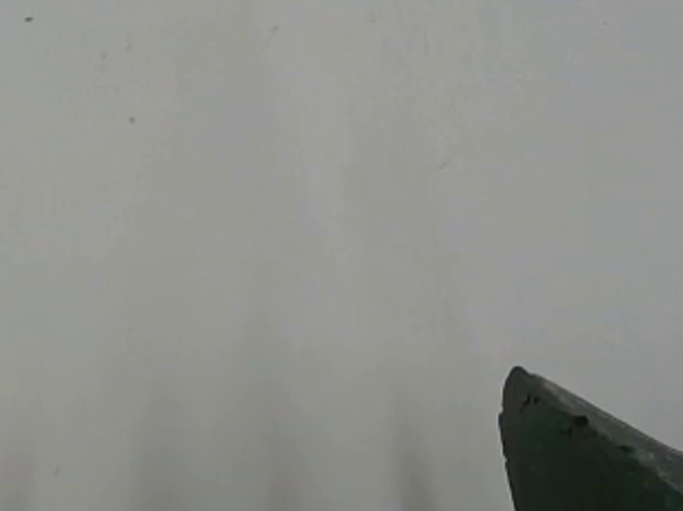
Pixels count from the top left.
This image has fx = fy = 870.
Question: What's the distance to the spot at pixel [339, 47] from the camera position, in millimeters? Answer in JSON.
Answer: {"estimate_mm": 294}

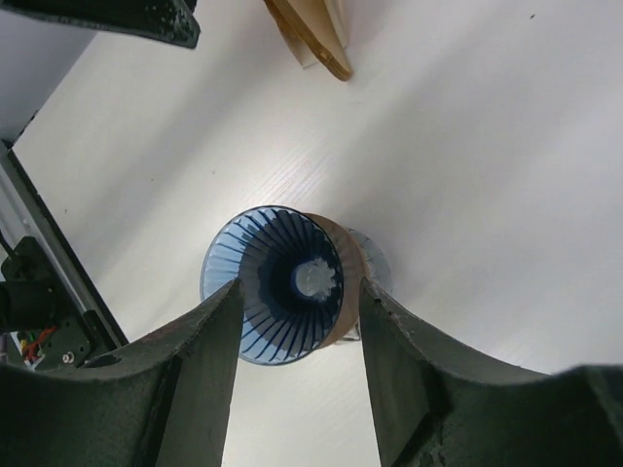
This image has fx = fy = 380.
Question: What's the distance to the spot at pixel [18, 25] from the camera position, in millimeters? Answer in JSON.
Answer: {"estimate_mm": 525}

